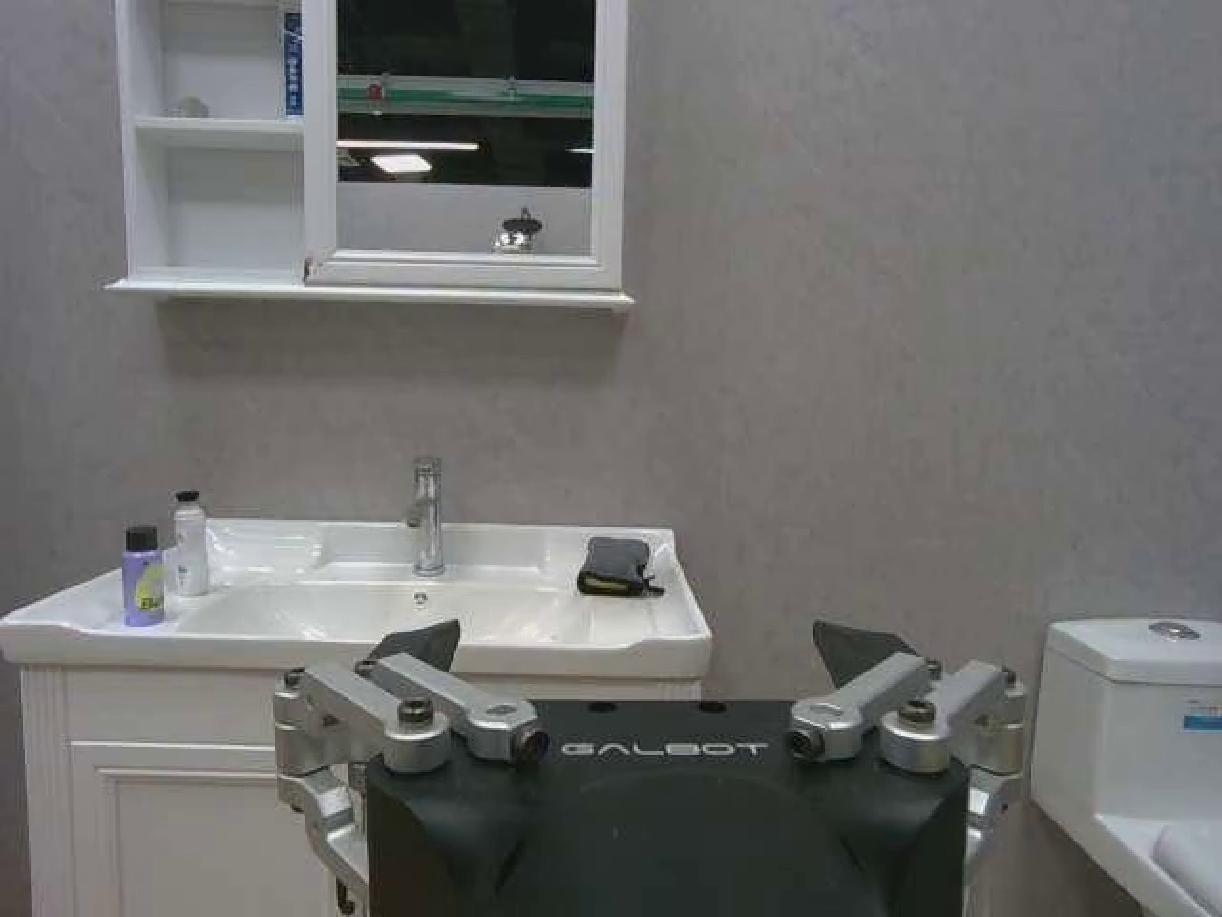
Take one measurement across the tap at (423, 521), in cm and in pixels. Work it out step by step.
Real span ≈ 19.5 cm
Opposite edges: (421, 457), (426, 575)
Span in pixels = sqrt((426 - 421)^2 + (575 - 457)^2) = 118 px
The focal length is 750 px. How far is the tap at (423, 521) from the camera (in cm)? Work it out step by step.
Depth = focal length * real span / span in pixels = 750 * 19.5 / 118 = 123.9 cm
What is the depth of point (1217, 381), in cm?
126.5
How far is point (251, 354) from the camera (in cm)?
123.8
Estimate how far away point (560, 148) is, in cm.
113.2
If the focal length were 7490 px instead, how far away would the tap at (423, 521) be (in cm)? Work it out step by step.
Depth = focal length * real span / span in pixels = 7490 * 19.5 / 118 = 1237.8 cm
